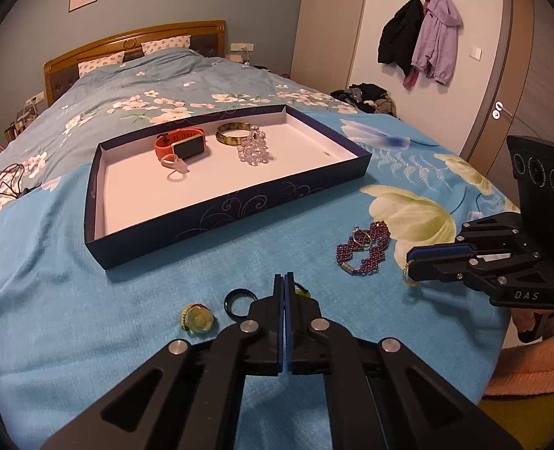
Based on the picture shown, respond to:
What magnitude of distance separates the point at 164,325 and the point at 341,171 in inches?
8.41

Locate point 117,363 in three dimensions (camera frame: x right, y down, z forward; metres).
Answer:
(-0.098, 0.085, 0.095)

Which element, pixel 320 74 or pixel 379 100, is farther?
pixel 320 74

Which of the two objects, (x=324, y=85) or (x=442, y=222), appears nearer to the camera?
(x=442, y=222)

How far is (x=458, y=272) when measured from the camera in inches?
4.57

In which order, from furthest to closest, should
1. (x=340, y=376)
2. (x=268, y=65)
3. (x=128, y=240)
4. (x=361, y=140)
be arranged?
(x=268, y=65) > (x=361, y=140) > (x=128, y=240) > (x=340, y=376)

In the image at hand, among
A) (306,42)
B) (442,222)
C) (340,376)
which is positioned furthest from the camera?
(306,42)

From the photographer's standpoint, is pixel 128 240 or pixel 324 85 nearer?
pixel 128 240

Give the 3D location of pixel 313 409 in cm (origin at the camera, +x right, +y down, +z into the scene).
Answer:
(2.0, 10.4, 9.6)

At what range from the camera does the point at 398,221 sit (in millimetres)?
215

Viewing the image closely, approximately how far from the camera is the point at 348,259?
17.5 centimetres

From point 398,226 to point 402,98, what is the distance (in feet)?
5.599

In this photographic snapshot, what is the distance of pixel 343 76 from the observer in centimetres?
171.9

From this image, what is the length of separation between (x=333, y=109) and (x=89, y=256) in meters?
0.838

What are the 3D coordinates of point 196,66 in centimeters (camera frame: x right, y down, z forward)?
(-59.3, -114.7, 130.0)

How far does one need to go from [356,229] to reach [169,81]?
4.163 ft

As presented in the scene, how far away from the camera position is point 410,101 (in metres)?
1.308

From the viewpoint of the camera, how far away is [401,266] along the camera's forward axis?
17.5 centimetres

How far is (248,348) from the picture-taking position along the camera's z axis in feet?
0.229

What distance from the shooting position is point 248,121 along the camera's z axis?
12.83 inches

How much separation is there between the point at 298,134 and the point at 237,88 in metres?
0.744

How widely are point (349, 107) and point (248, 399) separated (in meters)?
0.951

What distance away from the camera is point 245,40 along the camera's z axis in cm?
177.2
